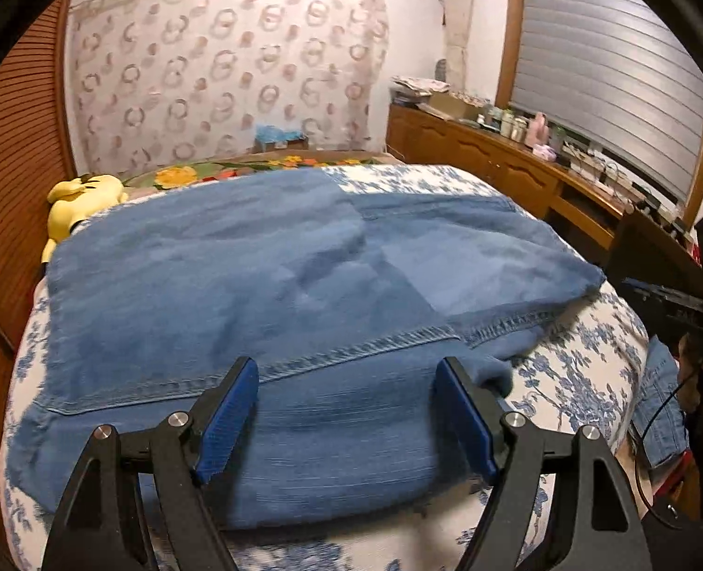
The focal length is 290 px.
pixel (123,131) depth (from camera):
121.9 centimetres.
camera proximity pixel (444,240) vs pixel (550,424):
Pixel (550,424).
distance between pixel (398,479) and pixel (302,205):
19.9 centimetres.
depth of pixel (348,395):
10.9 centimetres.
pixel (398,479)/pixel (302,205) closer to camera:
Pixel (398,479).
camera-to-pixel (479,126) distance:
146.5 centimetres.
line length pixel (348,395) to pixel (479,126):
188.2 centimetres.
